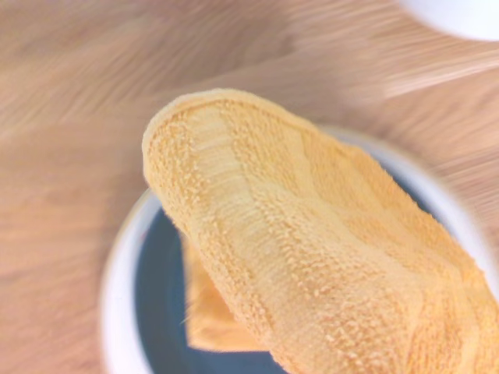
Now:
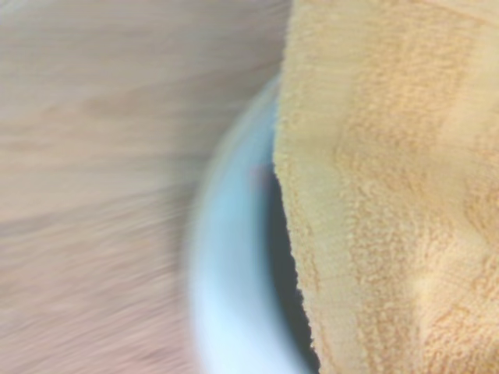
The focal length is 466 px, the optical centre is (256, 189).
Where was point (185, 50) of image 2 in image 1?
[108, 159]
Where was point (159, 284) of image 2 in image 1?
[90, 316]
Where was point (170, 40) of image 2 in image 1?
[99, 153]
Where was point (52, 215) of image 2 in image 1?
[22, 270]
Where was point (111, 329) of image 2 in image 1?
[58, 347]
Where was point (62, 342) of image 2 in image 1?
[27, 356]
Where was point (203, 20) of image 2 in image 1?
[119, 140]
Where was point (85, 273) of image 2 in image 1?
[42, 309]
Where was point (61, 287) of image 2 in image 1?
[27, 318]
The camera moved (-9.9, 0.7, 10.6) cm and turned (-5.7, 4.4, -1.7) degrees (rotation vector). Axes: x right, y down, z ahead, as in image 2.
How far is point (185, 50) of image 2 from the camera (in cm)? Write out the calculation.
Match in image 1: (108, 159)
Lens distortion: small
Corrected for the turn = (108, 159) rotated by (5.7, -4.4, 1.7) degrees = (67, 105)
Shift in x = 67 - 185 = -118 px
Pixels from centre = 67 - 256 = -189 px
Depth = (focal length × move right - pixels from centre × move ahead) / shift = (466 × (-9.9) - (-189) × 10.6) / (-118) = (-4613.4 - (-2003.4)) / (-118) = -2610 / (-118) = 22.1 cm
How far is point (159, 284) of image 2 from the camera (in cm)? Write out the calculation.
Match in image 1: (90, 316)
Lens distortion: small
Corrected for the turn = (90, 316) rotated by (5.7, -4.4, 1.7) degrees = (49, 265)
Shift in x = 49 - 159 = -110 px
Pixels from centre = 49 - 256 = -207 px
Depth = (focal length × move right - pixels from centre × move ahead) / shift = (466 × (-9.9) - (-207) × 10.6) / (-110) = (-4613.4 - (-2194.2)) / (-110) = -2419.2 / (-110) = 22.0 cm
